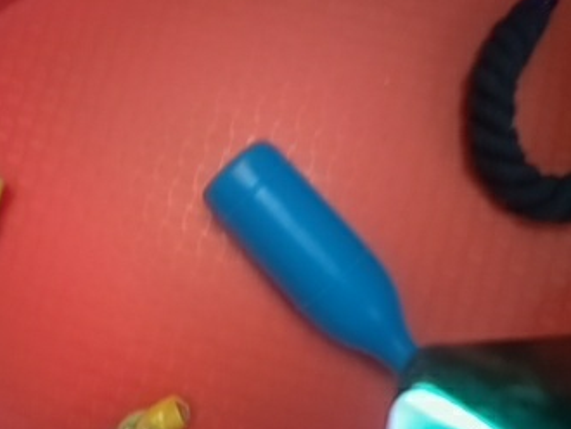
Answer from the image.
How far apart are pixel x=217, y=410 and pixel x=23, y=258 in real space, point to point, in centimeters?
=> 10.2cm
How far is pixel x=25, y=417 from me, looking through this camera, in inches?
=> 8.6in
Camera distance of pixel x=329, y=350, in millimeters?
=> 228mm
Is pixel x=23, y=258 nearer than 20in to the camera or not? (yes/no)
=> yes
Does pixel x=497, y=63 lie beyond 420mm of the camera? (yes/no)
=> no
